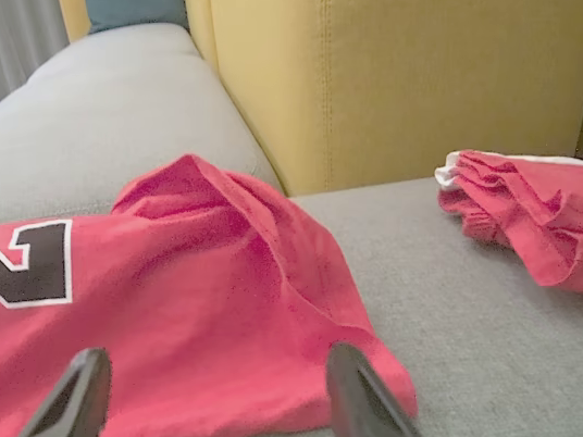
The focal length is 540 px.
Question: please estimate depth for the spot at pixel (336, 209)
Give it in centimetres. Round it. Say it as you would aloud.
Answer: Forty-four centimetres

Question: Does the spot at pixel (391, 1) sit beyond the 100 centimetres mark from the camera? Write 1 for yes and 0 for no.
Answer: 0

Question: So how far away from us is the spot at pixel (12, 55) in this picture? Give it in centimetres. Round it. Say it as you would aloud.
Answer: Three hundred forty-nine centimetres

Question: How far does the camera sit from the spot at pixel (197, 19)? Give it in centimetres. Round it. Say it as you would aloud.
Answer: One hundred ninety-six centimetres

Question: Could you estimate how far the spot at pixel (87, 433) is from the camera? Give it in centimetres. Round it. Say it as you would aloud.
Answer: Eight centimetres

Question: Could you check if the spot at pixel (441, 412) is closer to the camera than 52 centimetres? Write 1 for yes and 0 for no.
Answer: 1

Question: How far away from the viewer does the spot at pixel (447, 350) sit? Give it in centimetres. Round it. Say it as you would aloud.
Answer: Twenty-six centimetres

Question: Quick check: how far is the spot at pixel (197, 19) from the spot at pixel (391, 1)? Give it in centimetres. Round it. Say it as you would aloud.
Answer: One hundred fifty-four centimetres

